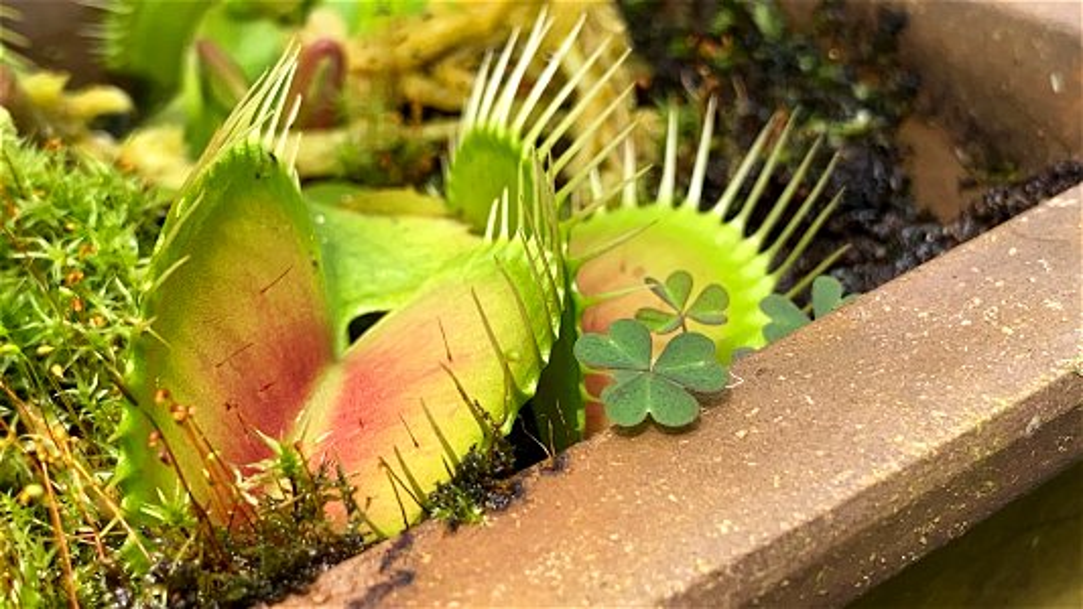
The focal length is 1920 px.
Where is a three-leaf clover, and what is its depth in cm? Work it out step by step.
Pixel: (653, 376)
Opposite edges: (576, 356), (722, 388)
Span in pixels = √((722 − 576)² + (388 − 356)²) = 149 px
Physical span ≈ 1.0 cm
Distance = focal length × physical span / span in pixels = 1920 × 1.0 / 149 = 12.9 cm
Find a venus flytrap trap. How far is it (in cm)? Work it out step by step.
Pixel: (297, 327)
Opposite edges: (139, 348), (561, 315)
Span in pixels = √((561 − 139)² + (348 − 315)²) = 423 px
Physical span ≈ 2.9 cm
Distance = focal length × physical span / span in pixels = 1920 × 2.9 / 423 = 13.2 cm
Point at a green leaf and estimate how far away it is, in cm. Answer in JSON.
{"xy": [649, 400], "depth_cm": 12.7}
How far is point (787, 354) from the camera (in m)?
0.133
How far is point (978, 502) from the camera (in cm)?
12.9
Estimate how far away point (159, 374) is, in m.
0.125
